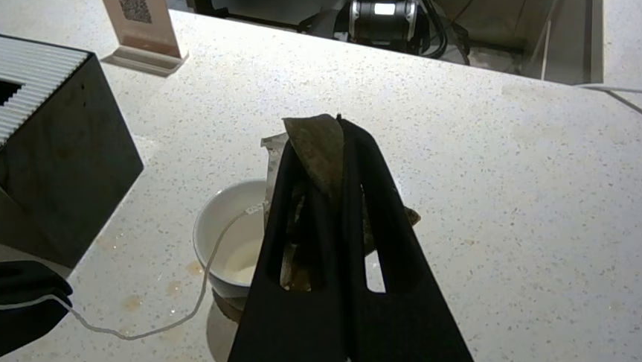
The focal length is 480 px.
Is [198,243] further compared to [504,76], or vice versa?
[504,76]

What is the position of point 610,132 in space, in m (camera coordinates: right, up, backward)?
(0.303, 0.051, -0.519)

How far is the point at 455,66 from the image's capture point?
0.596m

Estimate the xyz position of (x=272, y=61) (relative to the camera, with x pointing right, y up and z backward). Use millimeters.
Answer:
(-65, 155, -615)

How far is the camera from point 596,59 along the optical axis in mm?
629

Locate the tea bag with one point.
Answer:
(318, 156)

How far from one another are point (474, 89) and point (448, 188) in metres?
0.155

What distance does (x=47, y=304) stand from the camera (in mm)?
133

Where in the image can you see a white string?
[158,331]

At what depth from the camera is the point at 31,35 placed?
679mm

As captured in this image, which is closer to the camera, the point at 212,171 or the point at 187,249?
the point at 187,249

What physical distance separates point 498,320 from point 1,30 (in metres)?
0.781

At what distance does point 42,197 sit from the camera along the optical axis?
378 millimetres

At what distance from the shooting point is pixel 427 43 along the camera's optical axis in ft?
5.086

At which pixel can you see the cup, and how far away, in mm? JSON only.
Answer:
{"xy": [229, 244], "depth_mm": 339}

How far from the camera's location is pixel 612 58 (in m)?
0.600

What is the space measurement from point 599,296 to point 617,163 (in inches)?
6.16

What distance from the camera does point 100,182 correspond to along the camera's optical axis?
1.457 ft

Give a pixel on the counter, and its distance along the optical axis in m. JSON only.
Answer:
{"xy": [482, 185], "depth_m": 0.482}

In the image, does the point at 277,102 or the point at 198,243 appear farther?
the point at 277,102

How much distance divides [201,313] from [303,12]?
5.493 ft
